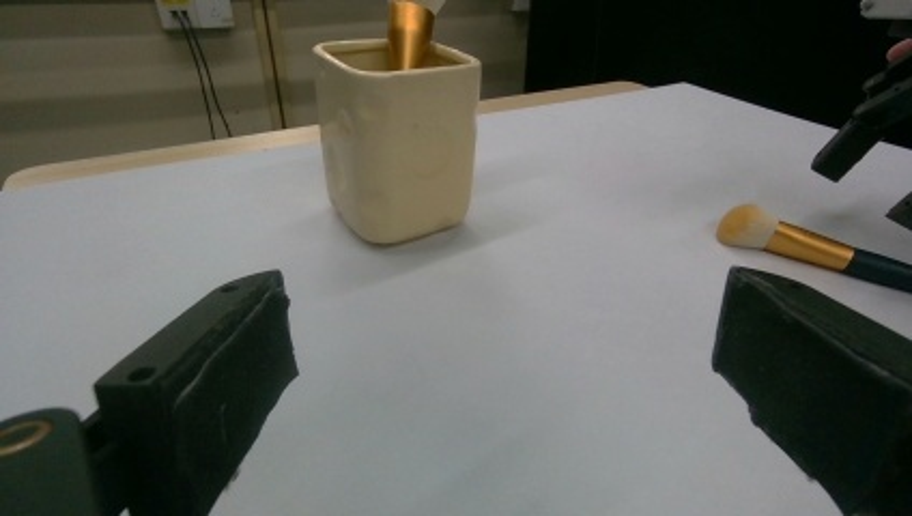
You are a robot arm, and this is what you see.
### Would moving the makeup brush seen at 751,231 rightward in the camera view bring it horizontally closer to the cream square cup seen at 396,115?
no

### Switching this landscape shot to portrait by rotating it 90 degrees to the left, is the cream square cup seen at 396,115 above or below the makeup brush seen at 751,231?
below

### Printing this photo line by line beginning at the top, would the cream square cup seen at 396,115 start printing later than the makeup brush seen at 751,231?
no

